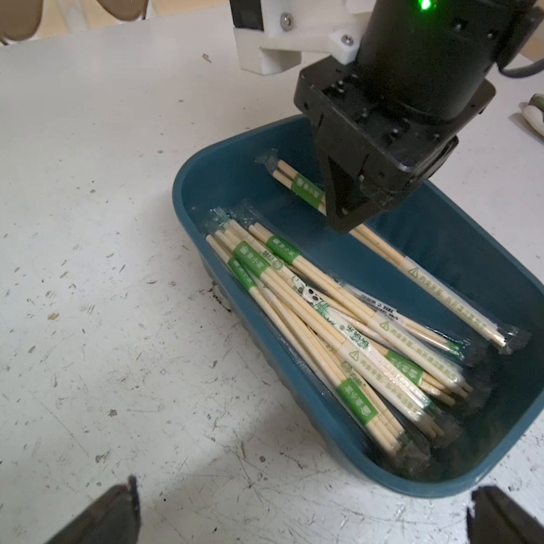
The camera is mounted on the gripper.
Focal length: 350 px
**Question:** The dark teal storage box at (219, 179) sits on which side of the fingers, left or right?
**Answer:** Going by the photo, left.

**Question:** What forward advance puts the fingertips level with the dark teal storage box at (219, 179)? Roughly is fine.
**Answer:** Close to 0.22m.

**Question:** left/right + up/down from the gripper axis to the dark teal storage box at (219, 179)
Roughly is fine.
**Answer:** Move 0.07m left and 0.05m up.

